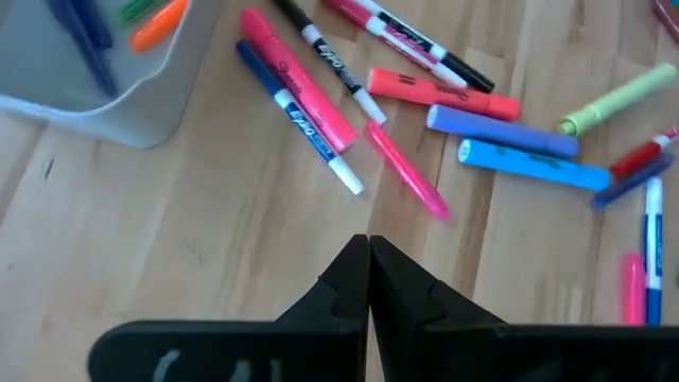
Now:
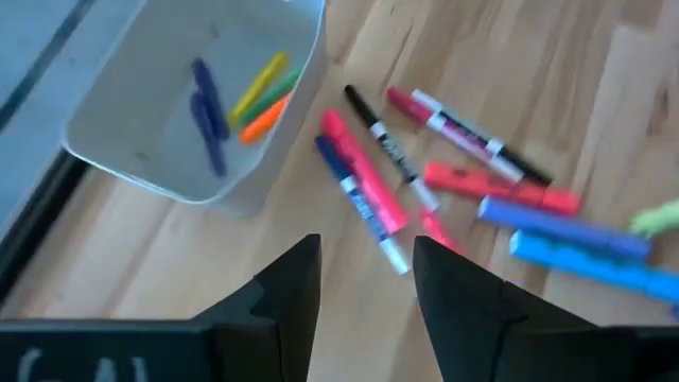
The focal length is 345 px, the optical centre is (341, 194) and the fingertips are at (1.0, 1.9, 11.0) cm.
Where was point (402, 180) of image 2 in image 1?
[342, 92]
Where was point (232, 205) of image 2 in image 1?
[135, 124]
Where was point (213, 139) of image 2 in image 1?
[90, 44]
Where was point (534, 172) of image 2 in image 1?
[477, 78]
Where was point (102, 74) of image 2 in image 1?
out of view
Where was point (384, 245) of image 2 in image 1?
[333, 165]
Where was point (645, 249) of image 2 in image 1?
[575, 147]
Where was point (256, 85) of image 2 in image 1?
out of view
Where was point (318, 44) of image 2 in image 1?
out of view
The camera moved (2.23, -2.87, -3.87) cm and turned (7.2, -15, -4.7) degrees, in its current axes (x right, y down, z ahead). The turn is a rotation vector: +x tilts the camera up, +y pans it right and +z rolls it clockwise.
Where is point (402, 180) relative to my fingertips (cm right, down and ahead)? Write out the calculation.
Same point in image 1: (342, 92)
Lens distortion: small
With the camera's turn undone = (342, 92) rotated by (-7.2, 15, 4.7) degrees = (440, 139)
Parallax in y = 139 − 180 = -41 px
Pixels from centre = 139 − 194 = -55 px
Depth = (focal length × move down − pixels from centre × move ahead) ÷ parallax = (345 × (-2.87) − (-55) × (-3.87)) ÷ (-41) = (-990.15 − 212.85) ÷ (-41) = -1203 ÷ (-41) = 29.3 cm
Right of the camera = (x − centre x) × depth ÷ focal length = (402 − 341) × 29.3 ÷ 345 = 5.2 cm
Down from the camera = (y − centre y) × depth ÷ focal length = (180 − 194) × 29.3 ÷ 345 = -1.2 cm
Offset = (right, down, depth) − fingertips = (5.2, -1.2, 29.3) − (1.0, 1.9, 11.0) = (4.2, -3.1, 18.3) cm
Is that point where the fingertips would close? no
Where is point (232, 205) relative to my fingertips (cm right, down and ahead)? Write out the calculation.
Same point in image 1: (135, 124)
Lens distortion: small
With the camera's turn undone = (135, 124) rotated by (-7.2, 15, 4.7) degrees = (249, 162)
Parallax in y = 162 − 205 = -43 px
Pixels from centre = 162 − 194 = -32 px
Depth = (focal length × move down − pixels from centre × move ahead) ÷ parallax = (345 × (-2.87) − (-32) × (-3.87)) ÷ (-43) = (-990.15 − 123.84) ÷ (-43) = -1113.99 ÷ (-43) = 25.9 cm
Right of the camera = (x − centre x) × depth ÷ focal length = (232 − 341) × 25.9 ÷ 345 = -8.2 cm
Down from the camera = (y − centre y) × depth ÷ focal length = (205 − 194) × 25.9 ÷ 345 = 0.8 cm
Offset = (right, down, depth) − fingertips = (-8.2, 0.8, 25.9) − (1.0, 1.9, 11.0) = (-9.2, -1.1, 14.9) cm
Is that point where the fingertips would close? no
